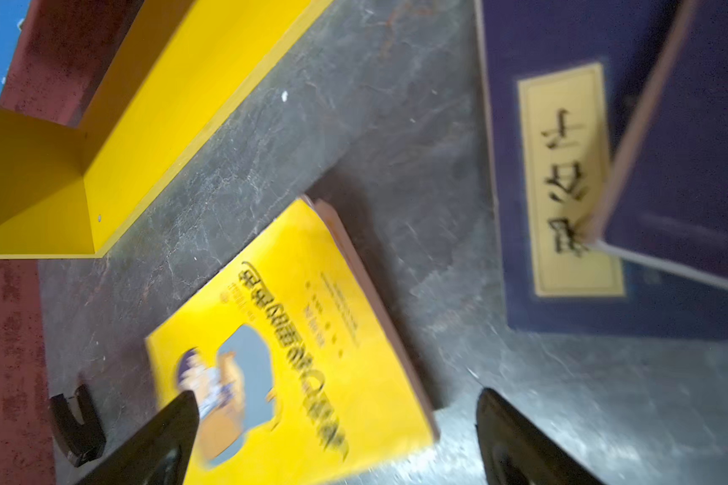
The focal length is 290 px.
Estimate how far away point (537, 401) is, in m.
0.137
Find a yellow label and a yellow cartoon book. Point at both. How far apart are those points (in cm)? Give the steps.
Yellow label: pixel (564, 127), depth ≈ 12.3 cm
Yellow cartoon book: pixel (283, 345), depth ≈ 18.7 cm
Difference across the image ≈ 17.3 cm
Depth difference = 18.7 - 12.3 = 6.4 cm
Distance = sqrt(difference across the image^2 + depth difference^2) = sqrt(17.3^2 + 6.4^2) = 18.4 cm
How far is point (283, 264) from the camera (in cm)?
18.5
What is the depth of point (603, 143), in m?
0.117
